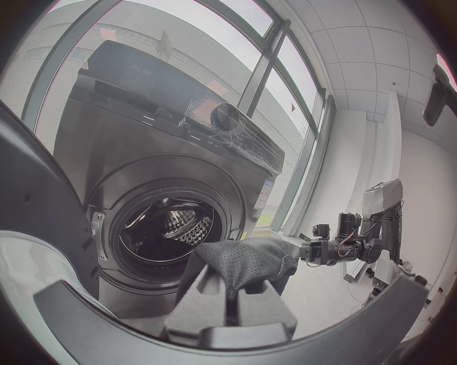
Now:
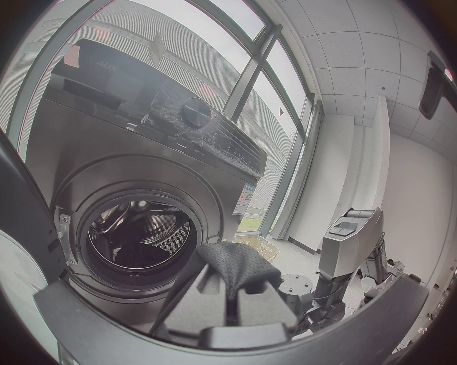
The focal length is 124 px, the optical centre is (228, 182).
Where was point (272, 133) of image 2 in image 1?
[284, 130]
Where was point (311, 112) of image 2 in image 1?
[323, 108]
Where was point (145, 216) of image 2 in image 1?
[166, 212]
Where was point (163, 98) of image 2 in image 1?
[197, 102]
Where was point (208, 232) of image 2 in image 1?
[231, 226]
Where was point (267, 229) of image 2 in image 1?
[278, 226]
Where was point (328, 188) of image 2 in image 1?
[340, 185]
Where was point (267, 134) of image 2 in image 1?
[279, 131]
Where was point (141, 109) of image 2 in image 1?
[178, 113]
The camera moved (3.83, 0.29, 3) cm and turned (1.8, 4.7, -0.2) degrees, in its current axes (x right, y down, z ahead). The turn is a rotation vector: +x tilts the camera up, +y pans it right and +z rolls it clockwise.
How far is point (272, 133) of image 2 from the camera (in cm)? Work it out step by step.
Same point in image 1: (284, 130)
Lens distortion: too large to triangulate
Depth by eye ≈ 146.7 cm
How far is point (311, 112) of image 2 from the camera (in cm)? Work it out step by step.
Same point in image 1: (323, 108)
Lens distortion: too large to triangulate
Depth by eye ≈ 202.5 cm
